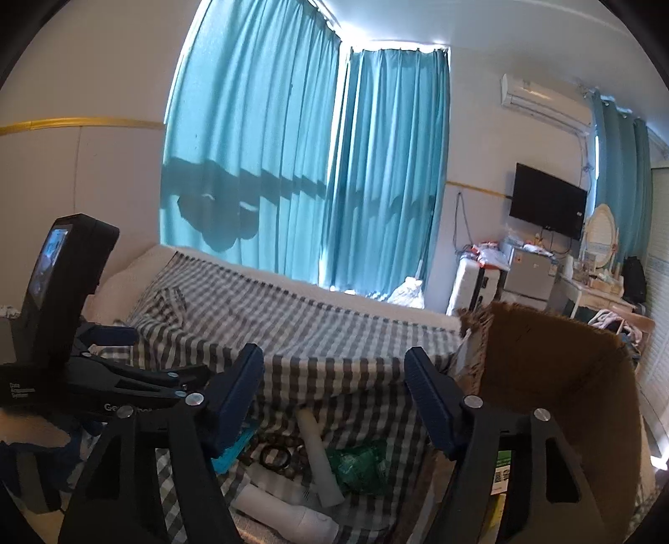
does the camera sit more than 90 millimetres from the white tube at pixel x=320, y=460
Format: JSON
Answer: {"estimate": true}
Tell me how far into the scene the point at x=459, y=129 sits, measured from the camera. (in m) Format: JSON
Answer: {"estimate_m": 1.61}
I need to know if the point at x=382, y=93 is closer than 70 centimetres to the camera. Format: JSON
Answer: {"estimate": false}
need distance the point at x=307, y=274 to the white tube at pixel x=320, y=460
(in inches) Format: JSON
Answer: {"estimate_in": 78}
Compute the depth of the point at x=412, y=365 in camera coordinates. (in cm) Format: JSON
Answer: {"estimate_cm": 11}
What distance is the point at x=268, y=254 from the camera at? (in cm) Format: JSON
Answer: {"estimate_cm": 144}
